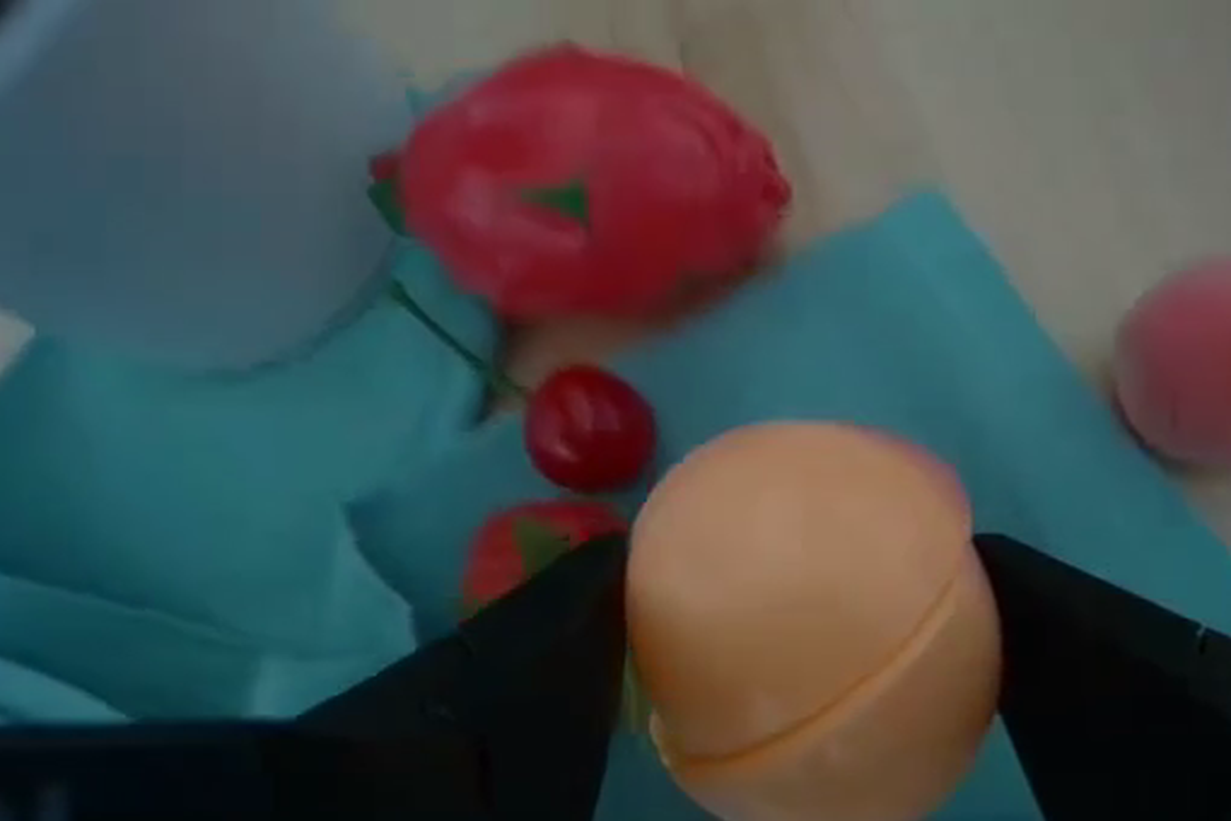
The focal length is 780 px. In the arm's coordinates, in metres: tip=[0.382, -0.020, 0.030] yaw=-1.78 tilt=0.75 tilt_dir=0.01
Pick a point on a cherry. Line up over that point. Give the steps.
Cherry: at (590, 428)
Where the gripper would land: (802, 579)
Offset right in the image: about -0.038 m
Offset up in the image: about 0.031 m
Image right, in the arm's axes = (cos(yaw), sin(yaw)) = (cos(-1.78), sin(-1.78)) = (-0.208, -0.978)
Image up, in the arm's axes = (-sin(yaw), cos(yaw)) = (0.978, -0.208)
Move = offset right * image right + offset up * image up = -0.038 * (-0.208, -0.978) + 0.031 * (0.978, -0.208) = (0.038, 0.031) m
New position = tip + move = (0.382, -0.020) + (0.038, 0.031) = (0.420, 0.011) m
Length of the move = sqrt(0.038^2 + 0.031^2) = 0.049 m
Already lined up (within 0.02 m)? 0.049 >= 0.02, so no
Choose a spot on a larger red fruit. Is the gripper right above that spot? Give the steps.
Larger red fruit: at (585, 179)
Where the gripper would land: (802, 579)
Offset right in the image: about -0.031 m
Offset up in the image: about 0.064 m
Image right, in the arm's axes = (cos(yaw), sin(yaw)) = (cos(-1.78), sin(-1.78)) = (-0.208, -0.978)
Image up, in the arm's axes = (-sin(yaw), cos(yaw)) = (0.978, -0.208)
Move = offset right * image right + offset up * image up = -0.031 * (-0.208, -0.978) + 0.064 * (0.978, -0.208) = (0.069, 0.017) m
New position = tip + move = (0.382, -0.020) + (0.069, 0.017) = (0.451, -0.003) m
Length of the move = sqrt(0.069^2 + 0.017^2) = 0.071 m
Lined up (within 0.02 m)? 0.071 >= 0.02, so no
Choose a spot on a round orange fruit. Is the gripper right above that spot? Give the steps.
Round orange fruit: at (812, 633)
Where the gripper would land: (802, 579)
Offset right in the image: about 0.004 m
Offset up in the image: about -0.010 m
Image right, in the arm's axes = (cos(yaw), sin(yaw)) = (cos(-1.78), sin(-1.78)) = (-0.208, -0.978)
Image up, in the arm's axes = (-sin(yaw), cos(yaw)) = (0.978, -0.208)
Move = offset right * image right + offset up * image up = 0.004 * (-0.208, -0.978) + (-0.010) * (0.978, -0.208) = (-0.011, -0.002) m
New position = tip + move = (0.382, -0.020) + (-0.011, -0.002) = (0.371, -0.022) m
Length of the move = sqrt((-0.011)^2 + (-0.002)^2) = 0.011 m
Lined up (within 0.02 m)? 0.011 < 0.02, so yes
